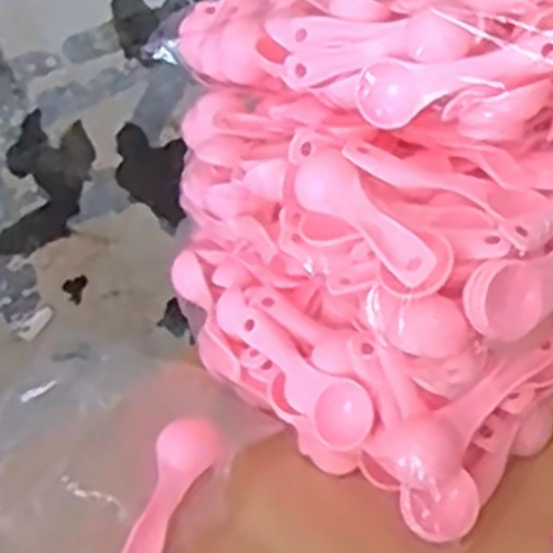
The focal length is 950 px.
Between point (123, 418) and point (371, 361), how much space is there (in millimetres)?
156

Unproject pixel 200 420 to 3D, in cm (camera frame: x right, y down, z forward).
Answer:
(-4.4, 8.4, 58.4)

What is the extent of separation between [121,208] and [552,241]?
805 millimetres

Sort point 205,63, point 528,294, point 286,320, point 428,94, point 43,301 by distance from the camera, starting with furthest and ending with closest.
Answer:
point 43,301, point 205,63, point 286,320, point 428,94, point 528,294

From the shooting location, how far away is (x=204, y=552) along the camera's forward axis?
523 millimetres

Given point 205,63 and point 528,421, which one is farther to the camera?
point 205,63

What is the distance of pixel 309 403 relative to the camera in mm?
539

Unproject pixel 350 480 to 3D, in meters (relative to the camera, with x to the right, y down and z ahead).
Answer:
(0.042, 0.113, 0.548)

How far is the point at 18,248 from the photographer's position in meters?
1.135

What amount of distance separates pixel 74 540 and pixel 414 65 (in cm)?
29.7

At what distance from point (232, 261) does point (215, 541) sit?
0.572ft

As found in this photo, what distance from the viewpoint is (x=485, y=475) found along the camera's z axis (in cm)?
50.7

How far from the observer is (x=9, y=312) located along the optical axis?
1152 millimetres

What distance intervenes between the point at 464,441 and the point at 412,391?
0.122 ft

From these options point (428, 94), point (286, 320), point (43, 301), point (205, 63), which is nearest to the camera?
point (428, 94)

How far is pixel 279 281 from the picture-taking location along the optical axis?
1.941 feet

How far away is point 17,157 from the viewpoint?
1.096 metres

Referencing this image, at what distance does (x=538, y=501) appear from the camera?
0.498 metres

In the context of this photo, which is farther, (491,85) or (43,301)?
(43,301)

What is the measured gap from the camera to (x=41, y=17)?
1054 millimetres

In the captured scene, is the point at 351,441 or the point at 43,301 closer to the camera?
the point at 351,441

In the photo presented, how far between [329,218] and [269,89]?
0.139 m

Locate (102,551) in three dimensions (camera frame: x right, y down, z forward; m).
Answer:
(-0.086, 0.136, 0.511)
